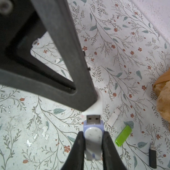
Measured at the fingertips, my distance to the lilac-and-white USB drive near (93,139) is 0.011m.
